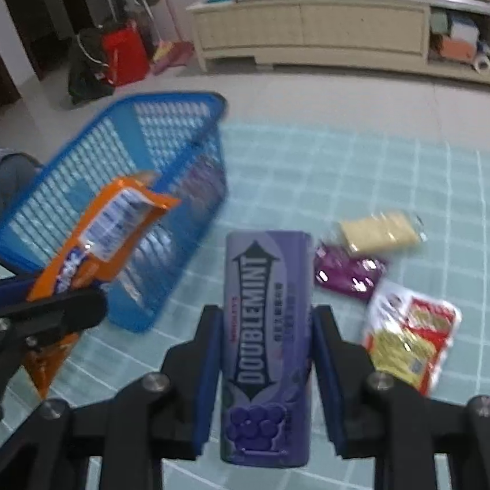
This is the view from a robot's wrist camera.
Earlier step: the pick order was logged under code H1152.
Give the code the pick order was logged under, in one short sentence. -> The pick order was logged under code H1152.
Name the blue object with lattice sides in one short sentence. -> It is a blue plastic basket.
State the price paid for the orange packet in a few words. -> Can't tell from the photo.
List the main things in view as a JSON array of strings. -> ["purple Doublemint container", "blue plastic basket", "orange packet", "dark purple packet", "beige packet", "red and white packet", "light-coloured cabinet", "checked mat"]
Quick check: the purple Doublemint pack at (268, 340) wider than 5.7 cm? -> nope
